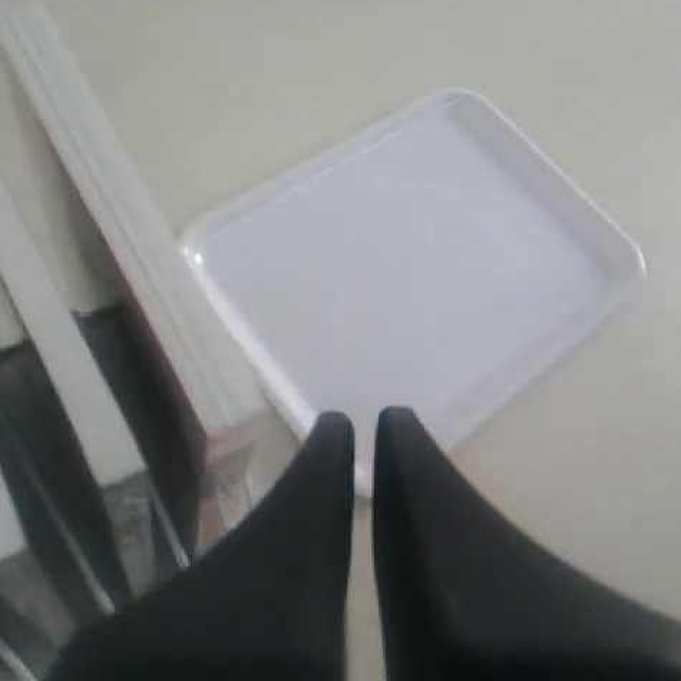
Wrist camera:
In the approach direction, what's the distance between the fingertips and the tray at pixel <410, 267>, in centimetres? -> approximately 32 cm
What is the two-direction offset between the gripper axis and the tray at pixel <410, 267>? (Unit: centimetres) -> right: 3 cm, down: 6 cm
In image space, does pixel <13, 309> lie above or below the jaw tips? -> above
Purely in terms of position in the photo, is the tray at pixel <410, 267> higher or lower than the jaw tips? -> higher
